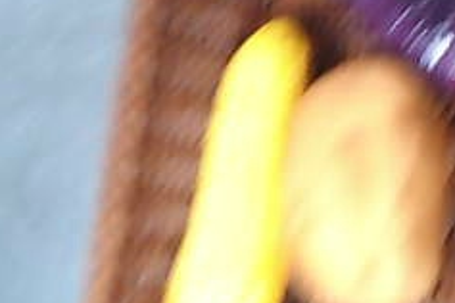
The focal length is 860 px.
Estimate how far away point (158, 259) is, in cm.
34.7
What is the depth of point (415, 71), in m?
0.30
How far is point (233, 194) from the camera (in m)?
0.32
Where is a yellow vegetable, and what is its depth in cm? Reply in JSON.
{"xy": [231, 265], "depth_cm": 31.8}
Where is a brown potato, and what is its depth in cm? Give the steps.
Pixel: (367, 163)
Edges: (285, 187), (448, 187)
Size in pixels = 448 - 285 = 163 px
Actual size: about 5.6 cm
Depth = focal length * actual size / size in pixels = 860 * 5.6 / 163 = 29.5 cm
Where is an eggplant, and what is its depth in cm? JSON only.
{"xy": [427, 16], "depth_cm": 29.9}
